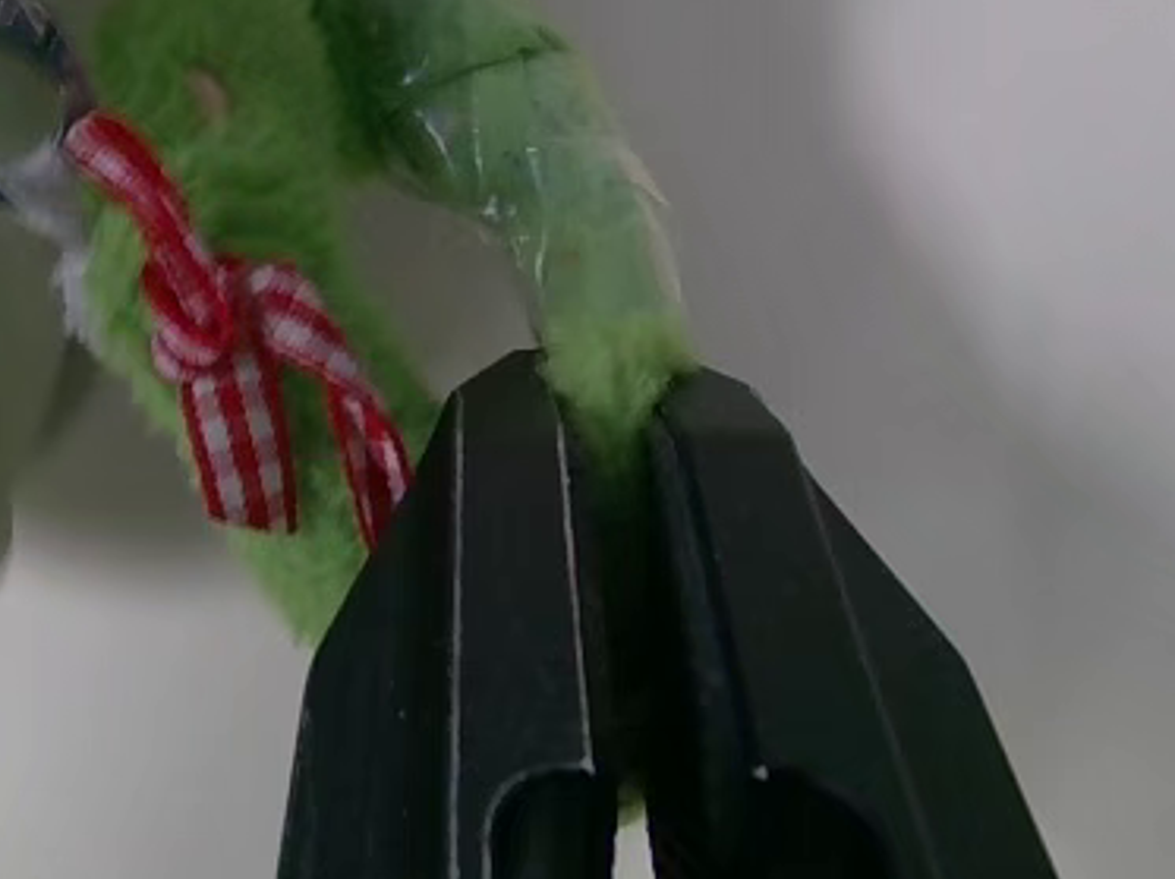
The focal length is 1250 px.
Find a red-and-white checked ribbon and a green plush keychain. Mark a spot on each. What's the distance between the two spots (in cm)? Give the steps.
Red-and-white checked ribbon: pixel (231, 316), depth ≈ 9.2 cm
Green plush keychain: pixel (307, 42), depth ≈ 10.5 cm
Gap across the image ≈ 2.3 cm
Depth gap = 10.5 - 9.2 = 1.3 cm
Total distance = √(gap across the image² + depth gap²) = √(2.3² + 1.3²) = 2.6 cm
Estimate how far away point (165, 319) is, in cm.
9.3
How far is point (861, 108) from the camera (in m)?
0.14
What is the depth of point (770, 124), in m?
0.14
